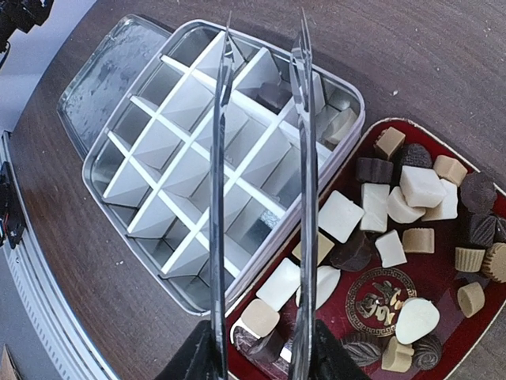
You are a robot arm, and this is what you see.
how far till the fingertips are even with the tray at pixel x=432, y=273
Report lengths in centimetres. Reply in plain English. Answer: In the gripper's forward direction, the gap from the tips to the tray at pixel x=432, y=273 measures 6.2 centimetres.
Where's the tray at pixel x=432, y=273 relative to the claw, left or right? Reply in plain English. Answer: The side of the gripper that the tray at pixel x=432, y=273 is on is the right.
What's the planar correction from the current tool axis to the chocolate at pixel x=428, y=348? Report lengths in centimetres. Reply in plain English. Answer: The alignment correction needed for the chocolate at pixel x=428, y=348 in the gripper frame is 12.0 centimetres right and 7.4 centimetres down.
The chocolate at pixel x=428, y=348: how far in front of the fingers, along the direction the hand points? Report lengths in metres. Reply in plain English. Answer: The fingertips would draw level with the chocolate at pixel x=428, y=348 after a forward move of 0.021 metres.
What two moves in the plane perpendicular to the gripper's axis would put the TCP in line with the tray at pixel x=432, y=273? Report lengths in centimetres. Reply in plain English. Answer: In the gripper's own frame, pointing the fingers straight at the tray at pixel x=432, y=273 calls for a shift of 12.9 centimetres right and 3.7 centimetres down.
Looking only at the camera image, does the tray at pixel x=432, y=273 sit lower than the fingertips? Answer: No.
